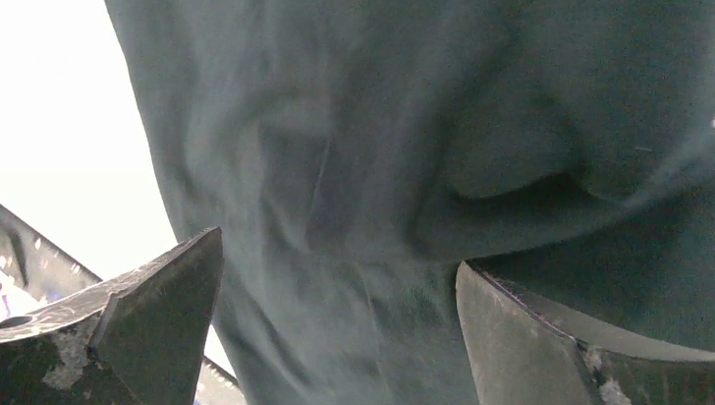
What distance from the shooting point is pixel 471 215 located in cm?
13.9

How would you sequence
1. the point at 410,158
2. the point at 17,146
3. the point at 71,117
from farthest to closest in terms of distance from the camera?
1. the point at 17,146
2. the point at 71,117
3. the point at 410,158

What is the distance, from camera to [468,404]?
0.17 meters

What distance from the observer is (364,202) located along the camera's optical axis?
152 mm

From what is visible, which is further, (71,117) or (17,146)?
(17,146)

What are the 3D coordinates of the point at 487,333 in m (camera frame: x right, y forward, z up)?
(0.036, 0.117, -0.036)

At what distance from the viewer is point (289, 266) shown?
0.18 meters

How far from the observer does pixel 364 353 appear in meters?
0.18

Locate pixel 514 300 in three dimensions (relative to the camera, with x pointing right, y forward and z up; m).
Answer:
(0.037, 0.101, -0.023)

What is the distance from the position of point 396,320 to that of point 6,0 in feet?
0.90

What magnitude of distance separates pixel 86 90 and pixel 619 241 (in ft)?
0.85

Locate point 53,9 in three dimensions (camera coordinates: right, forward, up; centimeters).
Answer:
(-15.8, 21.6, 10.0)

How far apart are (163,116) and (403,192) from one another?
0.431ft

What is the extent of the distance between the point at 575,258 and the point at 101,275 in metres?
0.33

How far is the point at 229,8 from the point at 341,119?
2.49 inches

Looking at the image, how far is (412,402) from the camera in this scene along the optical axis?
177 mm

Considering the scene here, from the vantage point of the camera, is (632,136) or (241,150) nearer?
(632,136)

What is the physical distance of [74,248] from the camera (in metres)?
0.32

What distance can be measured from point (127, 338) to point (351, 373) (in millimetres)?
124

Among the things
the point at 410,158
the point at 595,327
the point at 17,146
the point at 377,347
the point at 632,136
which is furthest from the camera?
the point at 17,146

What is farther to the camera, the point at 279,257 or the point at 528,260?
the point at 279,257

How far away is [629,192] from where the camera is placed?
0.12 metres

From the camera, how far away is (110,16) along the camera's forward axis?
19.8cm
